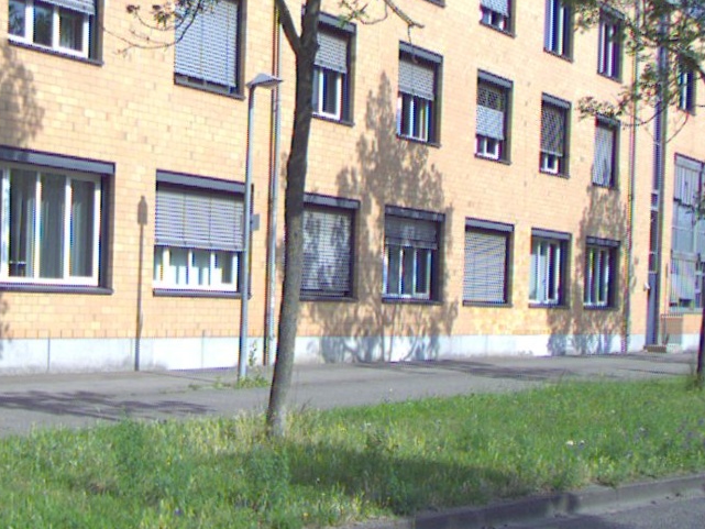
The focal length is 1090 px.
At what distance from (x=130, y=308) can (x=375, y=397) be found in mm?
4706

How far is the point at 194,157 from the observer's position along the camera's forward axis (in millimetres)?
19160

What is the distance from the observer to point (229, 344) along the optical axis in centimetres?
2004

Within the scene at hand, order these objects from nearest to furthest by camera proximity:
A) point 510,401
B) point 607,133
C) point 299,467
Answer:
1. point 299,467
2. point 510,401
3. point 607,133

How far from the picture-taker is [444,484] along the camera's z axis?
871cm

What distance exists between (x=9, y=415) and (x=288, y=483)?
14.1 ft

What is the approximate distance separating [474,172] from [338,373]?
10.3 metres

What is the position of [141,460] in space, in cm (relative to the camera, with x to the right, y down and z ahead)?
(-160, 145, 827)

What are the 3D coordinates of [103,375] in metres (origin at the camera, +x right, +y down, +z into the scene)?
(-3.59, 1.57, 15.75)

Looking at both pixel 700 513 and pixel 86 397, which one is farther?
pixel 86 397

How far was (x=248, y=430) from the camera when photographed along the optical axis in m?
10.1

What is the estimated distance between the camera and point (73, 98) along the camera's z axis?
16.7 metres

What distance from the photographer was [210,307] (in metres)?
19.6

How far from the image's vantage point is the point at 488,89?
96.8 feet

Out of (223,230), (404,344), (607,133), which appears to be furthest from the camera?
(607,133)

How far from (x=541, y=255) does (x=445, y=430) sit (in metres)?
20.9

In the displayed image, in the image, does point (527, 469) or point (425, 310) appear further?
point (425, 310)

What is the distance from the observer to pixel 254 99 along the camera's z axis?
663 inches

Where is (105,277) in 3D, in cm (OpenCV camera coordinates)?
(-399, 18, 1759)

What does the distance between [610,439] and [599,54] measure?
81.5 feet

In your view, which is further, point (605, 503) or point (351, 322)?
point (351, 322)

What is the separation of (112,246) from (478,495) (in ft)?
33.7

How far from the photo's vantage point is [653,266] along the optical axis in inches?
1521
